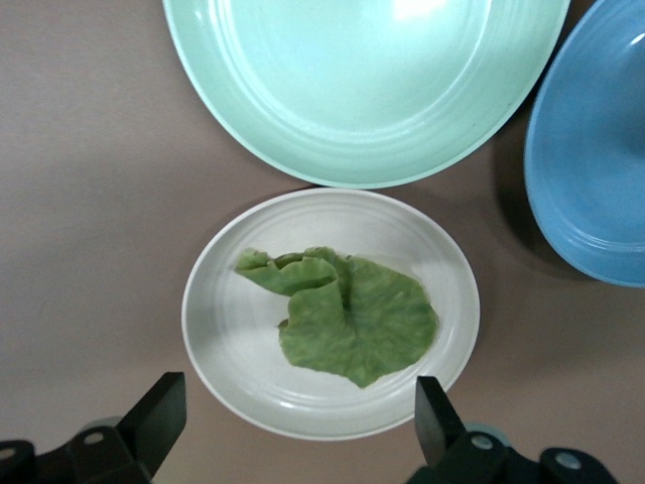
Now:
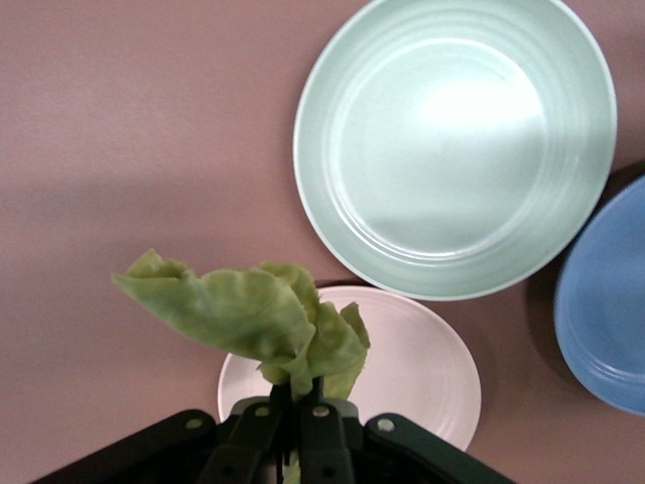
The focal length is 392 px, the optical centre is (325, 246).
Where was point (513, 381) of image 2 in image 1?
[492, 275]
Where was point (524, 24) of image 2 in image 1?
out of view
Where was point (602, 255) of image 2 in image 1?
[578, 102]
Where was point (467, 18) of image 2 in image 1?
out of view
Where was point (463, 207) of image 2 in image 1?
[400, 67]
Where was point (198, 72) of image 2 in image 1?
out of view
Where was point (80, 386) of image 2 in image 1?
[14, 352]
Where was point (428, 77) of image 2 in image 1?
out of view
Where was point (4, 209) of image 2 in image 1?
out of view
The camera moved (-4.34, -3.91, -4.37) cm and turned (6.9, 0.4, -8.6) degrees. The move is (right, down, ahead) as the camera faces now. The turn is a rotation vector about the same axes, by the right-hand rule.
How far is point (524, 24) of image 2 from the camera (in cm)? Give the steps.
Same point in image 1: out of view, so can't triangulate
Depth by eye ~ 23.2 cm
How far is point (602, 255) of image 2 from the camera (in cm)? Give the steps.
Same point in image 1: (578, 102)
Lens distortion: small
Without the rotation = (578, 102) rotated by (-6.9, -0.4, 8.6) degrees = (581, 191)
Parallax in y = 191 - 255 = -64 px
Pixels from centre = 191 - 246 = -55 px
Depth = (focal length * move down - pixels from centre * move ahead) / parallax = (392 * (-3.91) - (-55) * (-4.37)) / (-64) = (-1532.72 - 240.35) / (-64) = -1773.07 / (-64) = 27.7 cm
